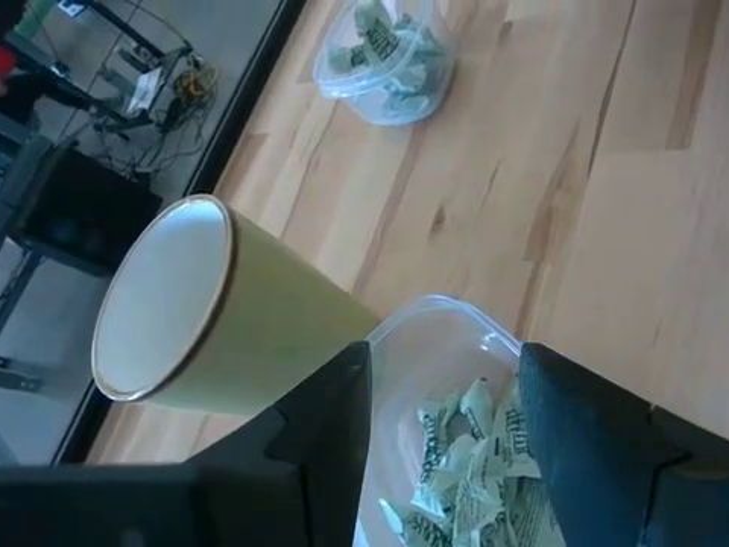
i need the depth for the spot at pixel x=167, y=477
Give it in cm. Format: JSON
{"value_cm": 4}
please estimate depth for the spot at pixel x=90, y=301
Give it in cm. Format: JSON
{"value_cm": 264}
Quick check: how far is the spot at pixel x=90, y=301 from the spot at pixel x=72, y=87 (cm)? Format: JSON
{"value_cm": 162}
